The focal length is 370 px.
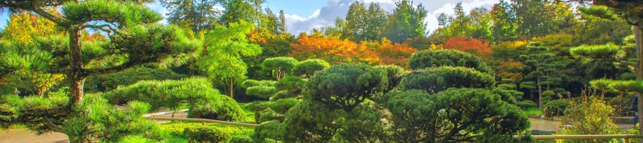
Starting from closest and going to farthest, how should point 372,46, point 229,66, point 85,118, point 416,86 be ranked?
point 85,118 < point 416,86 < point 229,66 < point 372,46

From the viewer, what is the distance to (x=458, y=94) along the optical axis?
9.11ft

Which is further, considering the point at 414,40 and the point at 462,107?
the point at 414,40

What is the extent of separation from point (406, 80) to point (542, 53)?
50.1ft

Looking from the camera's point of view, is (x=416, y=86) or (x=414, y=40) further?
(x=414, y=40)

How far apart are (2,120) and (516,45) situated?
19.0 metres

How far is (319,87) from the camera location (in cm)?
317

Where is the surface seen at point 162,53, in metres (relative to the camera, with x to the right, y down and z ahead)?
(-1.28, -0.15, 2.98)

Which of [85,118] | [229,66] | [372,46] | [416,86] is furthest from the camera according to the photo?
[372,46]

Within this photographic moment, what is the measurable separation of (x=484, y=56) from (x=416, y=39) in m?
5.33

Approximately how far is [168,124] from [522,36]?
64.2 feet

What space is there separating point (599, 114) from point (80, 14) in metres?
6.89

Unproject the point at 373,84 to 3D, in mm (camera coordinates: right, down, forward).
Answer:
(460, 111, 3289)

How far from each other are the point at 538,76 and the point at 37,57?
54.2 ft

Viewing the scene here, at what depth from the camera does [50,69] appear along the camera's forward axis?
2764 mm

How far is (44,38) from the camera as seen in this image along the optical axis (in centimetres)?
307

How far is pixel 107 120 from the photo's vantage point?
261cm

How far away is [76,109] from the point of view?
2.80 m

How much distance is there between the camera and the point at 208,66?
14695 millimetres

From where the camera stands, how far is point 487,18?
26.6 m

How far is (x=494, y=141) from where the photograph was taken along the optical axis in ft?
9.38

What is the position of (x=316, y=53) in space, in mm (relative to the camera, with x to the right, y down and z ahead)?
(-223, -757, 15398)

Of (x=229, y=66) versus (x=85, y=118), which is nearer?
(x=85, y=118)
